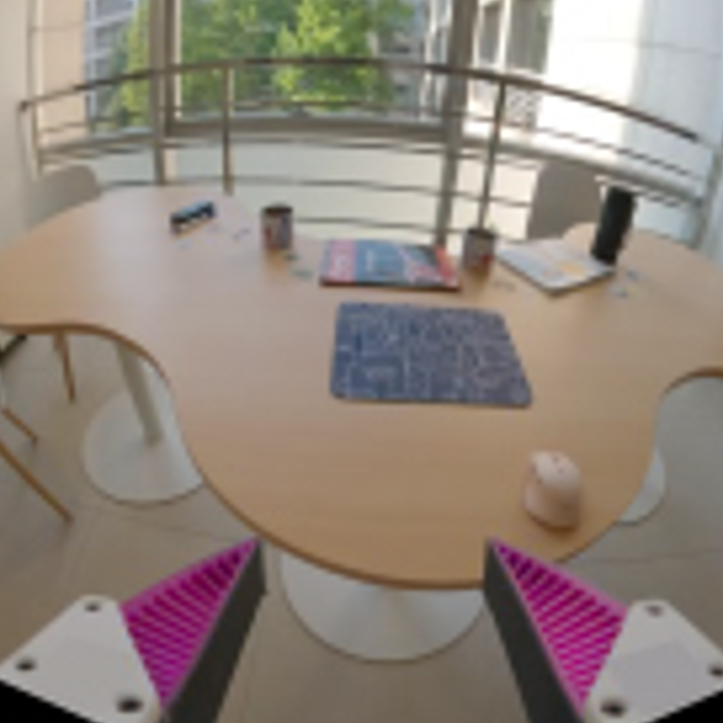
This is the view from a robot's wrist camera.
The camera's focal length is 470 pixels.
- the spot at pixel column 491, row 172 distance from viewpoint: 6.9 ft
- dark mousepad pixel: column 433, row 353
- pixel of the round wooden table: column 231, row 396
